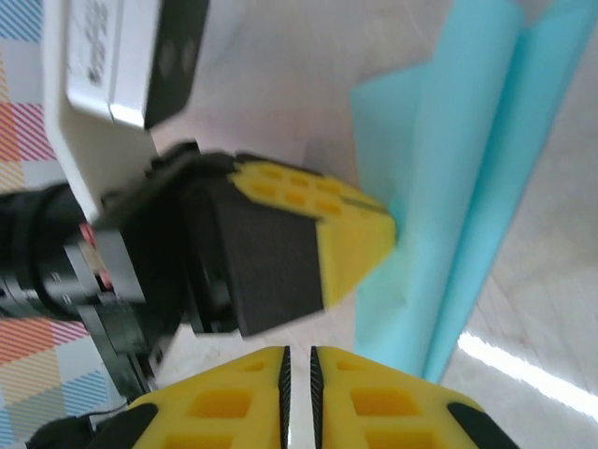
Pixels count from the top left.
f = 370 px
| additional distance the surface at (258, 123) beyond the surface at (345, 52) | 5 cm |
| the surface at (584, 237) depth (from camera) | 10 cm |
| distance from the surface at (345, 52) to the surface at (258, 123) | 7 cm |
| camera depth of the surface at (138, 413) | 6 cm |
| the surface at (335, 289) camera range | 13 cm |
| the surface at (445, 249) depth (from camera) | 13 cm |
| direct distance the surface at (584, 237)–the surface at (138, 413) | 12 cm |
